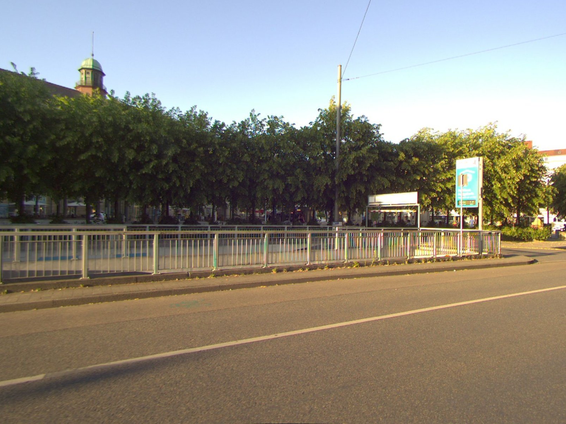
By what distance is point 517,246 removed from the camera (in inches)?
787

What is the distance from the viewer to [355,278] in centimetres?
885

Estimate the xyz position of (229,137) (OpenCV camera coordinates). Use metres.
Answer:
(-3.18, -4.26, 20.99)

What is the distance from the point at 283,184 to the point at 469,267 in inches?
491

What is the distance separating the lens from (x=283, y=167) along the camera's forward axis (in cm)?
2492

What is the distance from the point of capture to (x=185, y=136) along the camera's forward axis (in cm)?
1955

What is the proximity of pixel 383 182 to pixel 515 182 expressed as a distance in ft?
37.6

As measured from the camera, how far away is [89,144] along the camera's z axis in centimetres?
1701

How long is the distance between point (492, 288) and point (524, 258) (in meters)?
7.92

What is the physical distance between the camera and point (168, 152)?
58.9ft

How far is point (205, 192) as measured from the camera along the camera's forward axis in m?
20.2

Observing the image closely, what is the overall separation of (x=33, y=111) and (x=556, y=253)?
24994mm

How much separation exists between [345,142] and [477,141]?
1137cm

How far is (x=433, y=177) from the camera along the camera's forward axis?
929 inches

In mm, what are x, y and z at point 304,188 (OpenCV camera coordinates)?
(1390, -1413, 22027)

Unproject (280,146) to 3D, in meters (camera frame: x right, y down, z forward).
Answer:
(-0.14, -3.82, 21.22)

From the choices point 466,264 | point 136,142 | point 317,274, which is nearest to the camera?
point 317,274

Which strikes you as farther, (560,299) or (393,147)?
(393,147)

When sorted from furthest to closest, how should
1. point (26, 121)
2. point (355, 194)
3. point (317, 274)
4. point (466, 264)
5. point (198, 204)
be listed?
point (355, 194) → point (198, 204) → point (26, 121) → point (466, 264) → point (317, 274)

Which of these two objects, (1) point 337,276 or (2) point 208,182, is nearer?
(1) point 337,276

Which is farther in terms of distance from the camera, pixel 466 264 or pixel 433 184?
pixel 433 184

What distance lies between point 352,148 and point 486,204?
1048 centimetres

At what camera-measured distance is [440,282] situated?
8.27m
